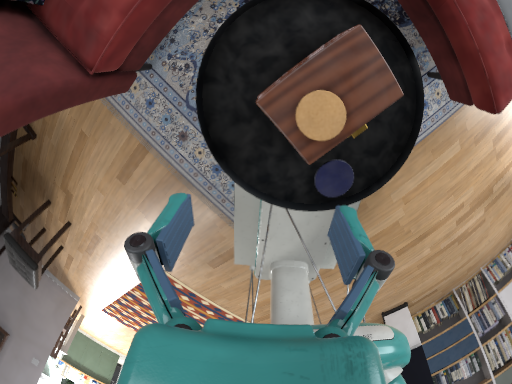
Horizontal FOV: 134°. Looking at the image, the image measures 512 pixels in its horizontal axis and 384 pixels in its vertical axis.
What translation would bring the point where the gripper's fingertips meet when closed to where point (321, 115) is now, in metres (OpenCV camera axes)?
(0.089, -0.125, 0.154)

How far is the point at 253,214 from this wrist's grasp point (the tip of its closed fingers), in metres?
0.730

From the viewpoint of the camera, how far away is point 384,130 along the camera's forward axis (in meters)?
0.393

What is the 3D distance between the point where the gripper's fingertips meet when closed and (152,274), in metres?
0.076

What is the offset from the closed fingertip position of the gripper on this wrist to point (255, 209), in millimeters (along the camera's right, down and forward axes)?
(-6, 52, 714)

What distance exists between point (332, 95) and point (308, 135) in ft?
0.227

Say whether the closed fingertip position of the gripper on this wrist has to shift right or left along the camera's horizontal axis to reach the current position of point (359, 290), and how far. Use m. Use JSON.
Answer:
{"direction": "right", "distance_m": 0.038}

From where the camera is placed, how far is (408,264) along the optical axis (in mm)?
1233

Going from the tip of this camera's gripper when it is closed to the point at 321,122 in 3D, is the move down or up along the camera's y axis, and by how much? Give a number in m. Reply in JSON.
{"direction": "up", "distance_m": 0.116}

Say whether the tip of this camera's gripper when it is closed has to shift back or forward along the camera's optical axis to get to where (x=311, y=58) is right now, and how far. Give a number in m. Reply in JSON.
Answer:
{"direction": "forward", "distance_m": 0.119}

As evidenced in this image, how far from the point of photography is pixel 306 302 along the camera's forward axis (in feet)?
2.376

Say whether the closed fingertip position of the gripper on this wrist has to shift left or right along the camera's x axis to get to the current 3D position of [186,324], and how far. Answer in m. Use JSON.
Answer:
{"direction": "left", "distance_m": 0.027}

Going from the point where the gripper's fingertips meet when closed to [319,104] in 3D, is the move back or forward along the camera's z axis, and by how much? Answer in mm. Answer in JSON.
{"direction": "forward", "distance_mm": 146}

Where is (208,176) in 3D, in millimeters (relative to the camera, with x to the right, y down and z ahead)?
(-212, -69, 961)

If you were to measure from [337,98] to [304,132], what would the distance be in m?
0.070

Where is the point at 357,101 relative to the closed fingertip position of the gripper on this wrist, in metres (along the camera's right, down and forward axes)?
(0.145, -0.149, 0.143)

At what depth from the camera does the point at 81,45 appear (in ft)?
1.021

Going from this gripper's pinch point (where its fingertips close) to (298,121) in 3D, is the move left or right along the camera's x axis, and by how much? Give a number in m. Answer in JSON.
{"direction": "right", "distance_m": 0.056}

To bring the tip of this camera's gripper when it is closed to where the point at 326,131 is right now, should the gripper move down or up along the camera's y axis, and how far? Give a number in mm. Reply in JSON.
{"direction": "up", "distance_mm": 105}

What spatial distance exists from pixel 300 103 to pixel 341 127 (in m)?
0.071
